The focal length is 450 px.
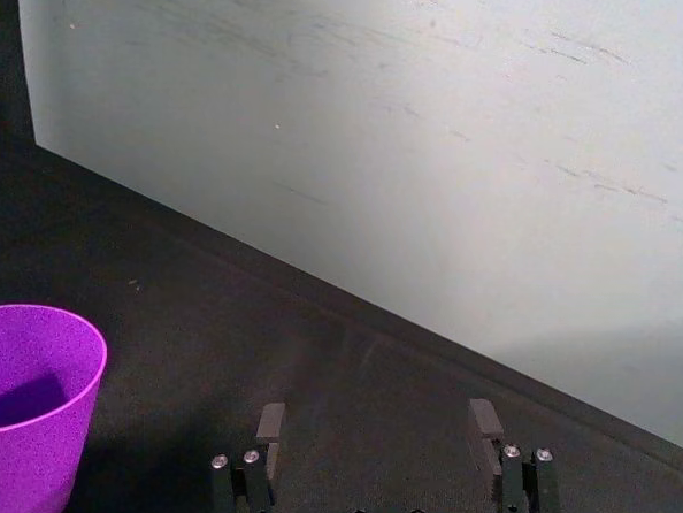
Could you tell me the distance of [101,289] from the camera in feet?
1.103

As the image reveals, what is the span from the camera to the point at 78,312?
1.025ft

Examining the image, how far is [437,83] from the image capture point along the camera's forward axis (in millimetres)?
616

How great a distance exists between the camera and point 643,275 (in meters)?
0.623

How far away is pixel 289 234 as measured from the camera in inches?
30.75

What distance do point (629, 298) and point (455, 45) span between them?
1.416 feet

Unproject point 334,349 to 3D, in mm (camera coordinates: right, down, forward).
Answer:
(-6, 73, 358)

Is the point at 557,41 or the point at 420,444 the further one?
the point at 557,41

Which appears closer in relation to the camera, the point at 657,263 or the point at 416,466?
the point at 416,466

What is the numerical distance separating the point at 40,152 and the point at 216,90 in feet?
1.020

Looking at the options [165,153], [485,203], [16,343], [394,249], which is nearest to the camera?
[16,343]

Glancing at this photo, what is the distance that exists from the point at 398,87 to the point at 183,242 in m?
0.387

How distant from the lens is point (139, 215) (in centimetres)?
43.3

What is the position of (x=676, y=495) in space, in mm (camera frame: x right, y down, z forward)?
(249, 177, 334)

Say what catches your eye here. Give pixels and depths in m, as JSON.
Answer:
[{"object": "cup", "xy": [30, 400], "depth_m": 0.203}]

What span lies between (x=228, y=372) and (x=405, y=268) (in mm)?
467

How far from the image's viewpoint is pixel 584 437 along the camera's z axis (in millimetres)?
357

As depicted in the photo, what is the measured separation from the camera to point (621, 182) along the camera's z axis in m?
0.589
